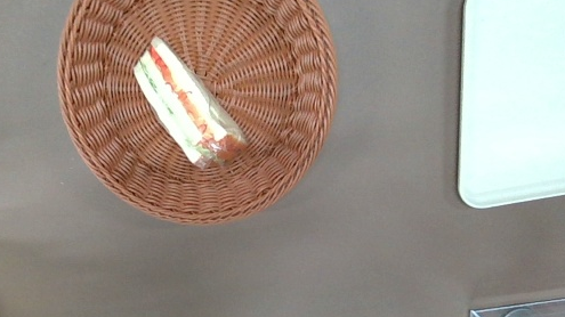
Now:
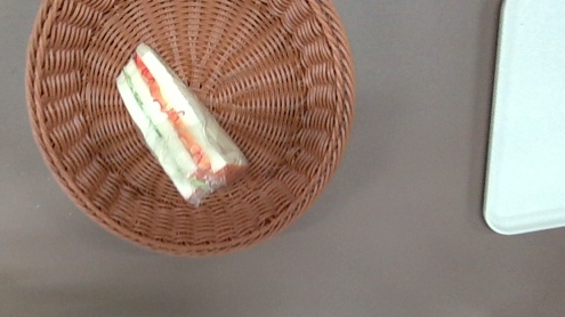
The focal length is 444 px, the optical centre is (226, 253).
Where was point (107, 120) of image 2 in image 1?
[125, 105]
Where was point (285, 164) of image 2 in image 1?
[280, 144]
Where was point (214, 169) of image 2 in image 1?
[216, 138]
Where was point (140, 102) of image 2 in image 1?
[154, 85]
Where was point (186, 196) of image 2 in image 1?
[193, 161]
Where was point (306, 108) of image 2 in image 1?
[297, 94]
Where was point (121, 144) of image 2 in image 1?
[137, 126]
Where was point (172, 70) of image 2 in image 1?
[182, 59]
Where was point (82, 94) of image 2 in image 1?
[104, 82]
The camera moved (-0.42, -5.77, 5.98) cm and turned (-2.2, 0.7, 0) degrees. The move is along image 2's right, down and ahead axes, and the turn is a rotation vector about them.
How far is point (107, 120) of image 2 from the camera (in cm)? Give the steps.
Same point in image 1: (125, 105)
Lens distortion: small
With the camera's turn undone = (125, 105) rotated by (2.2, -0.7, 0) degrees = (118, 85)
Parallax in y = 85 - 120 = -35 px
Pixels from centre = 85 - 253 = -168 px
Depth = (focal length * move down - pixels from centre * move ahead) / parallax = (444 * (-5.77) - (-168) * 5.98) / (-35) = (-2561.88 - (-1004.64)) / (-35) = -1557.24 / (-35) = 44.5 cm
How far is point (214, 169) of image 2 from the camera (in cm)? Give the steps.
Same point in image 1: (216, 138)
Lens distortion: small
With the camera's turn undone = (216, 138) rotated by (2.2, -0.7, 0) degrees = (210, 120)
Parallax in y = 120 - 169 = -49 px
Pixels from centre = 120 - 253 = -133 px
Depth = (focal length * move down - pixels from centre * move ahead) / parallax = (444 * (-5.77) - (-133) * 5.98) / (-49) = (-2561.88 - (-795.34)) / (-49) = -1766.54 / (-49) = 36.1 cm
